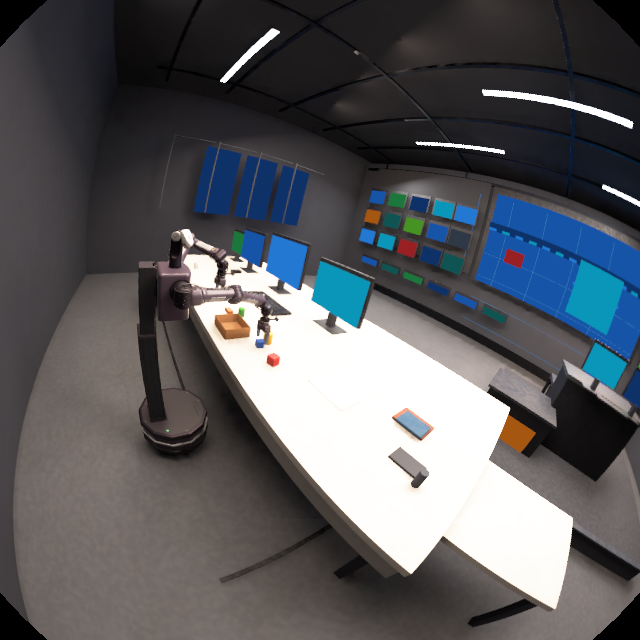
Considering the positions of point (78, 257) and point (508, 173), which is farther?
point (508, 173)

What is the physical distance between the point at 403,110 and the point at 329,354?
4.49 metres

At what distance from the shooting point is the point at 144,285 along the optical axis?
1.06m

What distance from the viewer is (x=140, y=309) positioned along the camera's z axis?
42.89 inches

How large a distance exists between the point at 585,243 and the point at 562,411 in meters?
3.66

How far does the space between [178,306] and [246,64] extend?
14.214ft

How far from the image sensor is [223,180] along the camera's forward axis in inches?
180.68

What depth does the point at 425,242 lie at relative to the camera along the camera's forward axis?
5.78 meters

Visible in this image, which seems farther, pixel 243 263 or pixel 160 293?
pixel 243 263

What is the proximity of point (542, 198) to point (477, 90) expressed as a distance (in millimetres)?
3026

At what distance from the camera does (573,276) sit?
3107 millimetres

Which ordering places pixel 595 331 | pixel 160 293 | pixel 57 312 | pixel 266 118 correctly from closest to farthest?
pixel 160 293 → pixel 57 312 → pixel 595 331 → pixel 266 118

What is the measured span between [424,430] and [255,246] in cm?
309.9

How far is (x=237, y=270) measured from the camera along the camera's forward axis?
3.35 m

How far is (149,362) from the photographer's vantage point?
1.22 meters

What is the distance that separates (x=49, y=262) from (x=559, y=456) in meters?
6.50

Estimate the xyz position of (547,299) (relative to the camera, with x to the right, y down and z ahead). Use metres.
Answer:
(4.541, -0.409, 3.606)

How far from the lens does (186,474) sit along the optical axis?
1.32m

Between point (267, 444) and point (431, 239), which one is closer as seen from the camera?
point (267, 444)

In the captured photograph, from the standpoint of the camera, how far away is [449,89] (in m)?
2.16

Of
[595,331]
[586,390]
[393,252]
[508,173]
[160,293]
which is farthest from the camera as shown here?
[393,252]

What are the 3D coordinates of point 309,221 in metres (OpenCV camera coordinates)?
(-0.304, -2.853, 6.961)

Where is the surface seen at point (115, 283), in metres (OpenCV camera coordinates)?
(-3.982, -0.711, 3.775)
